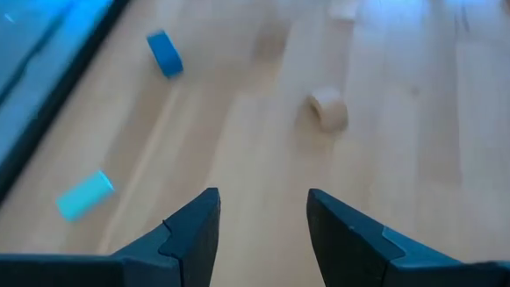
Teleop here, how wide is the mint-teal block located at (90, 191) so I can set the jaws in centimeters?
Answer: 3.4
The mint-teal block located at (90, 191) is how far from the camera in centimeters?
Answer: 34.0
